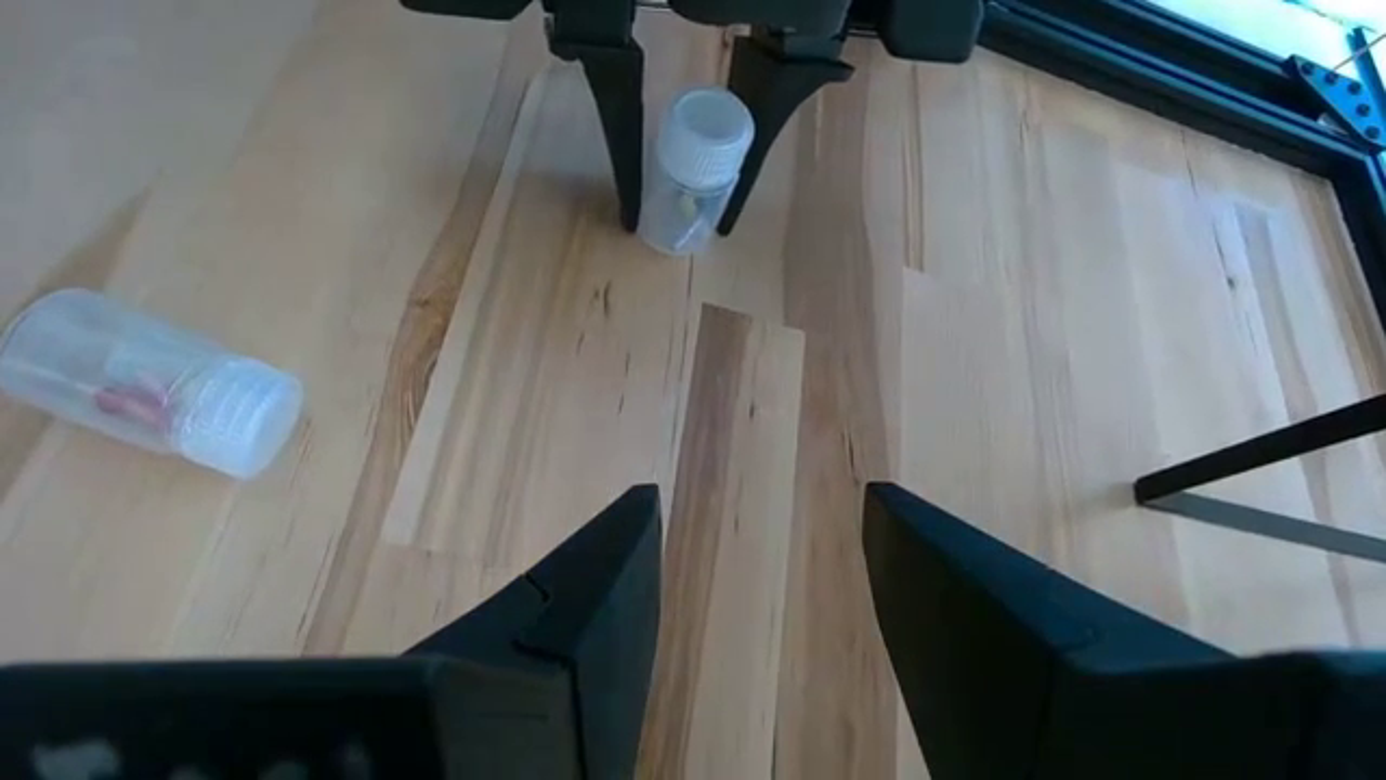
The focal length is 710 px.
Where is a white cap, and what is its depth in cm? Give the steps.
Pixel: (709, 126)
Endpoints: (685, 185), (723, 89)
Size in the image = √((723 − 685)² + (185 − 89)²) = 103 px
Real size ≈ 3.3 cm
Depth = focal length × real size ÷ size in the image = 710 × 3.3 ÷ 103 = 22.7 cm
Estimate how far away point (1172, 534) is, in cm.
30.4
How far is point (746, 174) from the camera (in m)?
0.263
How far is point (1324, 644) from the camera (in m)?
0.304
